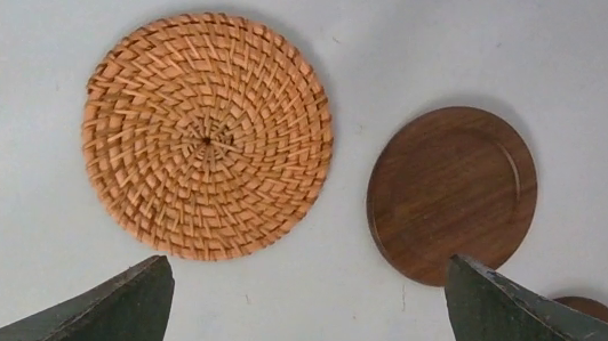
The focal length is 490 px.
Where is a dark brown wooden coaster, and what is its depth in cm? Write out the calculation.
Position in the image: (452, 196)
Edge pixels: (369, 220), (534, 166)
Apparent span = √((534 − 369)² + (220 − 166)²) = 174 px
Real span ≈ 8.9 cm
Depth = focal length × real span ÷ apparent span = 490 × 8.9 ÷ 174 = 25.1 cm
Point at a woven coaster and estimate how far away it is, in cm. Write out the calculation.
Position in the image: (209, 120)
Edge pixels: (82, 136), (332, 136)
Apparent span = 332 − 82 = 250 px
Real span ≈ 10.7 cm
Depth = focal length × real span ÷ apparent span = 490 × 10.7 ÷ 250 = 21.0 cm
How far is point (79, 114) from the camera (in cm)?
20.3
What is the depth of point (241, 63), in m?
0.210
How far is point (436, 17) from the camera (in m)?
0.226
